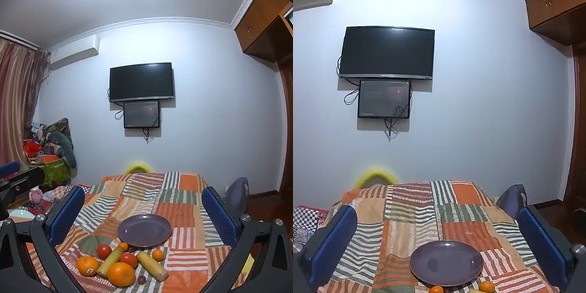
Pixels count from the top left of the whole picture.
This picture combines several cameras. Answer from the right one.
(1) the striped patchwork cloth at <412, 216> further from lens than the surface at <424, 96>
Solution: No
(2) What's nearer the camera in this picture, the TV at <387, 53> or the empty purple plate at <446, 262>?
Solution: the empty purple plate
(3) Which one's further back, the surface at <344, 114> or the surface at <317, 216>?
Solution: It would be the surface at <344, 114>.
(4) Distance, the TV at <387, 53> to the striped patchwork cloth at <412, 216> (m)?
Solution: Estimated: 1.2 m.
